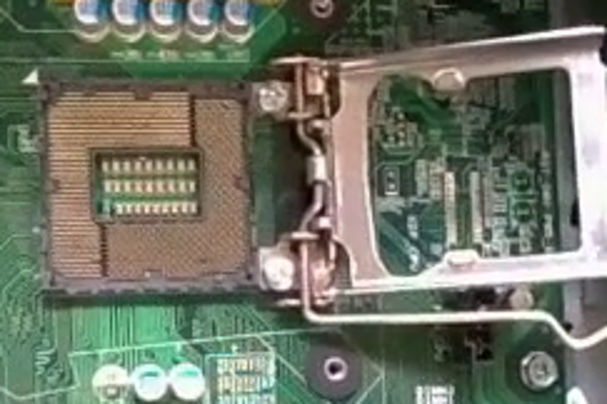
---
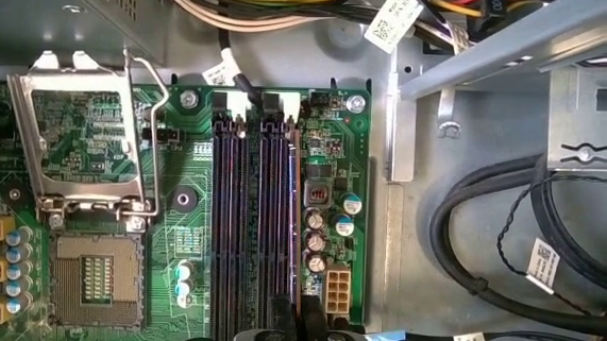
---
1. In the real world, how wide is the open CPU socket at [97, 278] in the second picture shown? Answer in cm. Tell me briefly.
Close to 4.0 cm.
